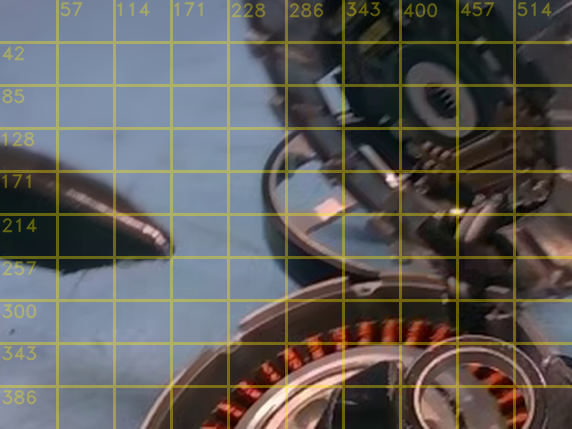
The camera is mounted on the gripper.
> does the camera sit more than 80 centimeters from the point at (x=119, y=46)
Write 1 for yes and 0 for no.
0
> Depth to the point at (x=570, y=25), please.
9.8 centimeters
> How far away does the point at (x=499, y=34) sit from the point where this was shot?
11.2 centimeters
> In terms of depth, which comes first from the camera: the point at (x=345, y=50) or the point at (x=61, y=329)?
the point at (x=345, y=50)
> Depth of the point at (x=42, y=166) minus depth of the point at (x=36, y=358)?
-8.0 centimeters
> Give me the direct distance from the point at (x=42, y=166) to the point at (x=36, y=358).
10.1 centimeters
